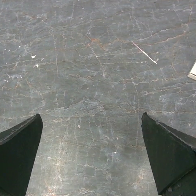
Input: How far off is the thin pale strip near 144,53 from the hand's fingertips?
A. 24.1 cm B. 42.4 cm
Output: A
